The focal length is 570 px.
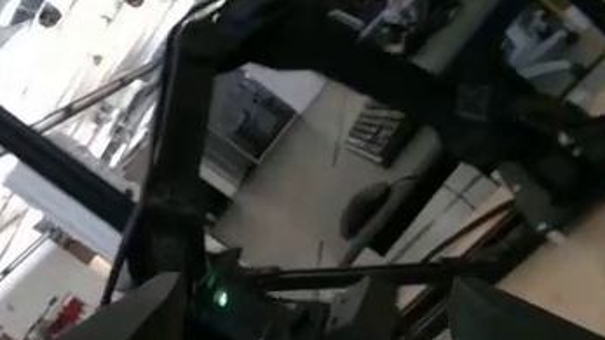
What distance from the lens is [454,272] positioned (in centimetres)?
66.9

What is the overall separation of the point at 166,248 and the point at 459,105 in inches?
13.56

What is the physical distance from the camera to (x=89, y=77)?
4915 mm

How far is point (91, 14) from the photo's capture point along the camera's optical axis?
16.415 feet

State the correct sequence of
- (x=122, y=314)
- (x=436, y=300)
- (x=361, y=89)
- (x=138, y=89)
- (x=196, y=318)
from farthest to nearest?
(x=138, y=89)
(x=436, y=300)
(x=361, y=89)
(x=196, y=318)
(x=122, y=314)

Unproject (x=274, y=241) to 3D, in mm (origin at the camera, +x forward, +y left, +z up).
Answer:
(4762, 244, -609)

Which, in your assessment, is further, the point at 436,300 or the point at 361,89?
the point at 436,300

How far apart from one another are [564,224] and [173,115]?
427mm

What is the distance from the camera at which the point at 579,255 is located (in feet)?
1.888

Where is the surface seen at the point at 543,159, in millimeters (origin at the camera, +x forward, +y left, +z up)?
(622, -255, 10)

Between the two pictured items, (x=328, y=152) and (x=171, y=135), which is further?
(x=328, y=152)

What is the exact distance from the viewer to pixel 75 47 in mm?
4896

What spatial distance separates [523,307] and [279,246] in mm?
4637

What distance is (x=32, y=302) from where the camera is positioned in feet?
15.464

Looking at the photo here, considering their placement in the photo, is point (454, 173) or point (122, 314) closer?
point (122, 314)

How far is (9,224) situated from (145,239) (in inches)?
203.90

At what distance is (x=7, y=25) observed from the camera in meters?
3.558

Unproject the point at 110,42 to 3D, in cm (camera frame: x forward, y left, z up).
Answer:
(504.3, 172.9, 113.7)

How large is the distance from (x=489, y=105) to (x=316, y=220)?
4.094m

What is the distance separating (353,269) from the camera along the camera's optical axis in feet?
2.237

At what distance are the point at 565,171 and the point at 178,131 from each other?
0.411 meters

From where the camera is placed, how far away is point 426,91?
1.879 feet

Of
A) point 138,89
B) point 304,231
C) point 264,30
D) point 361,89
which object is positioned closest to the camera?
point 264,30
